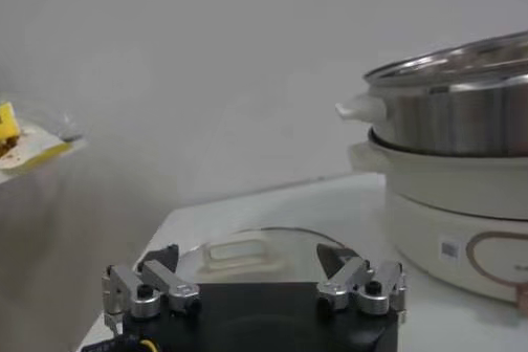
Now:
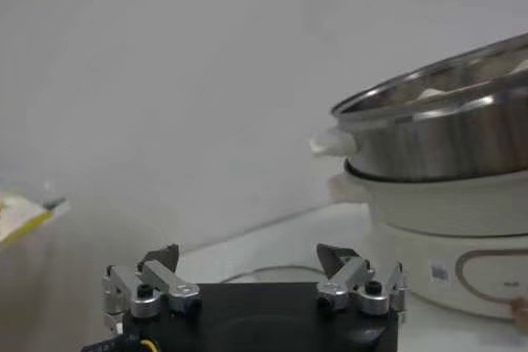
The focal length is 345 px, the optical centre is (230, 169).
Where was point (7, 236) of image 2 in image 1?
[26, 161]
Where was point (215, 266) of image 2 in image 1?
[221, 220]
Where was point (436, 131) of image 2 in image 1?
[473, 104]
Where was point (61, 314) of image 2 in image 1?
[67, 247]
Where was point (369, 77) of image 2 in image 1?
[405, 50]
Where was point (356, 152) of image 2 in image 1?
[385, 119]
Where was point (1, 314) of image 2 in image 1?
[11, 240]
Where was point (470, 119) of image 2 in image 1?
[512, 96]
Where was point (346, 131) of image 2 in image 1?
[377, 97]
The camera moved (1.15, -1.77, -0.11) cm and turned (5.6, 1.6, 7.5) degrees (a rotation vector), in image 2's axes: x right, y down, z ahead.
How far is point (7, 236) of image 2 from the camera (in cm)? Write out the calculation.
Same point in image 1: (26, 161)
Lens distortion: small
With the camera's turn undone = (26, 161) rotated by (-5.6, -1.6, -7.5) degrees = (14, 223)
Disparity in y = 223 − 236 = -13 px
Pixels from centre = 223 − 169 = 54 px
Depth = (focal length × move down − pixels from centre × move ahead) ÷ disparity = (345 × (-1.77) − 54 × (-0.11)) ÷ (-13) = (-610.65 − (-5.94)) ÷ (-13) = -604.71 ÷ (-13) = 46.5 cm
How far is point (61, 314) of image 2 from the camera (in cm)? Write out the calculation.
Same point in image 1: (67, 247)
Lens distortion: small
With the camera's turn undone = (67, 247) rotated by (-5.6, -1.6, -7.5) degrees = (64, 307)
Disparity in y = 307 − 314 = -7 px, too small to triangulate
Depth by eye ≈ 82.1 cm
